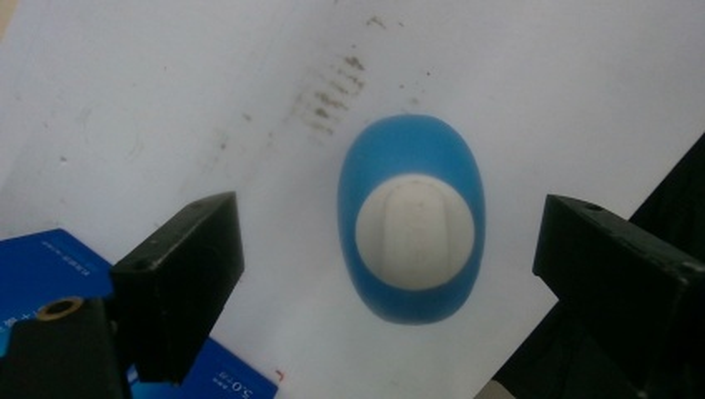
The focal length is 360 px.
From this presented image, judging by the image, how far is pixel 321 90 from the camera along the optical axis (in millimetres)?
280

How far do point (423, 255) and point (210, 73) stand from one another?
0.26 meters

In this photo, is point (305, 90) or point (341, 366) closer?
point (305, 90)

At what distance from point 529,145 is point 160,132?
0.966 feet

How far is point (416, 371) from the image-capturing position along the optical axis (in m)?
0.31

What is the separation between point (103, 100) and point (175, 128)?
0.07m

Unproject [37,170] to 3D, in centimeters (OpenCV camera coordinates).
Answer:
(-27.9, -2.6, 31.7)

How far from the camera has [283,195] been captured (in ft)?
0.97

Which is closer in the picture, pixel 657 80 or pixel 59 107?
pixel 657 80

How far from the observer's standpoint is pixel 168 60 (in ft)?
0.95

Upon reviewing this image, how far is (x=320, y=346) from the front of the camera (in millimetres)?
312

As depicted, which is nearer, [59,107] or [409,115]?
[409,115]

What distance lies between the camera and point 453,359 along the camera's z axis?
302 mm

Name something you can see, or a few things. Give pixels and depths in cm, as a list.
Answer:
- blue bottle [411,218]: 9.3 cm

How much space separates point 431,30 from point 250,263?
0.768 ft

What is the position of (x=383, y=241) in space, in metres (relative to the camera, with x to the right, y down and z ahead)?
(0.008, 0.011, 0.096)

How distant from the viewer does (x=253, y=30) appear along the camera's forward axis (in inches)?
10.96

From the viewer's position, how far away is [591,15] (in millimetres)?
251
